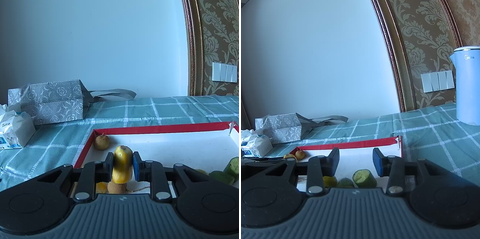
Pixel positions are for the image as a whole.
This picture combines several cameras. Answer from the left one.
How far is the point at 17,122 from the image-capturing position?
0.941 feet

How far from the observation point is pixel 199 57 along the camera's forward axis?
1.576ft

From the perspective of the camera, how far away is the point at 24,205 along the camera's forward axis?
0.044m

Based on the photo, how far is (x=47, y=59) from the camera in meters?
0.607

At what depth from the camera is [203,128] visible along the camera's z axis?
25.0cm

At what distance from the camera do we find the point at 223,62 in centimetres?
47.9

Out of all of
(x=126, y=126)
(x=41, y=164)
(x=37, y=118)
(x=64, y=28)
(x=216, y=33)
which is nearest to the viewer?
(x=41, y=164)

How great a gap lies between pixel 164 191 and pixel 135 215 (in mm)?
23

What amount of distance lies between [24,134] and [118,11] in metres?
0.621

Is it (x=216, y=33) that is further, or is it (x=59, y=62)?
(x=59, y=62)

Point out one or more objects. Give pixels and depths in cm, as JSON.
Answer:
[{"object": "brown longan", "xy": [102, 142], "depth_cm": 25.9}, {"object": "kiwi", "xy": [116, 187], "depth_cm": 16.2}, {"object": "red-rimmed white tray", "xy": [161, 126], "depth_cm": 26.5}, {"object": "tissue pack", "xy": [8, 132], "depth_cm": 26.6}, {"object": "patterned grey bag", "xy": [51, 101], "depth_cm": 38.6}]

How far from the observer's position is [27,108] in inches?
14.58

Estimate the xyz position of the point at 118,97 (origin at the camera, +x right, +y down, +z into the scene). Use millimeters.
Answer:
(-3, -81, 501)

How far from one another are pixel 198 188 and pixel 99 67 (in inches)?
25.42

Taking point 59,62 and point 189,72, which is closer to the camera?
point 189,72

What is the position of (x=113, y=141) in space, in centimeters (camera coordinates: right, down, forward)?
(-1.2, 4.6, 28.1)

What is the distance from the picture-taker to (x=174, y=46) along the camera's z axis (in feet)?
1.799

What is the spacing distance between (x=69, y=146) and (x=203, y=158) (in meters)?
0.274
